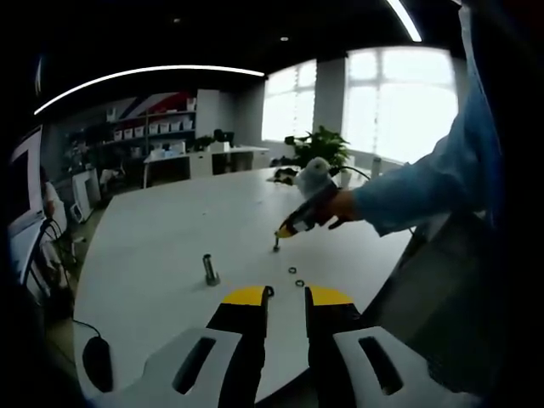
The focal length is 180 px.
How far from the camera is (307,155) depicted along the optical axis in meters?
1.021

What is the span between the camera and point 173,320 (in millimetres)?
228

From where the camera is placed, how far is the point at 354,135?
2.470m

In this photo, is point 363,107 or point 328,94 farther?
point 328,94

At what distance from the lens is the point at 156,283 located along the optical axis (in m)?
0.295

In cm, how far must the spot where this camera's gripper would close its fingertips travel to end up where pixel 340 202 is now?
24.1

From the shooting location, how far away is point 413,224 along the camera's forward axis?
26.4cm

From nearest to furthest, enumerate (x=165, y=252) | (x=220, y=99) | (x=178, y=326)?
(x=178, y=326)
(x=165, y=252)
(x=220, y=99)

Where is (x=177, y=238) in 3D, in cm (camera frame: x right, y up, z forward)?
(-31.6, -9.1, 46.4)

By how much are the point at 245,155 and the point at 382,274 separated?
138.02 inches

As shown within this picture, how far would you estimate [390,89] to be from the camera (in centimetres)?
177.6

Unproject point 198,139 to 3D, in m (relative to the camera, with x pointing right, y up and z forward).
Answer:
(-1.649, 1.316, 3.043)

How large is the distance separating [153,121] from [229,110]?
8.033 feet

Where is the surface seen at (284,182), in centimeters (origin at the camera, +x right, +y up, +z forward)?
(0.4, 13.8, 97.4)

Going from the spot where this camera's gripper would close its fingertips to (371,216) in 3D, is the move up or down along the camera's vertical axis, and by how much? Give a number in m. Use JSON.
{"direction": "up", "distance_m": 0.035}

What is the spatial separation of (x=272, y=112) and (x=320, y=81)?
159.4 cm

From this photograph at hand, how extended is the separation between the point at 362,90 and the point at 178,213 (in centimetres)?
283.5

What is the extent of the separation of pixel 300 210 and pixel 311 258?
13.5cm

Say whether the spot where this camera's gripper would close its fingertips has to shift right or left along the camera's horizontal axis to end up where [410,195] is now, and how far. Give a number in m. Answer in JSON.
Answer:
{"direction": "right", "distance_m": 0.209}

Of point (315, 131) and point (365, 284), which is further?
point (315, 131)

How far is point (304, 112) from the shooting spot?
3170 millimetres

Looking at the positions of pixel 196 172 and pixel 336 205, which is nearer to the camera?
pixel 336 205

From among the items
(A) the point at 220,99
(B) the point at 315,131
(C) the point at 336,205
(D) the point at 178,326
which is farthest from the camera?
(A) the point at 220,99

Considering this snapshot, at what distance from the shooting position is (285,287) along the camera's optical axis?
342 millimetres

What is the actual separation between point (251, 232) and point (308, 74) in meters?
3.608

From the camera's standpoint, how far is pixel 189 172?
9.114 feet

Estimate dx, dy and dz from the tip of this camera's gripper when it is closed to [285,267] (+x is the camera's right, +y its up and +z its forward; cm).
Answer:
(0.6, -8.6, 27.7)
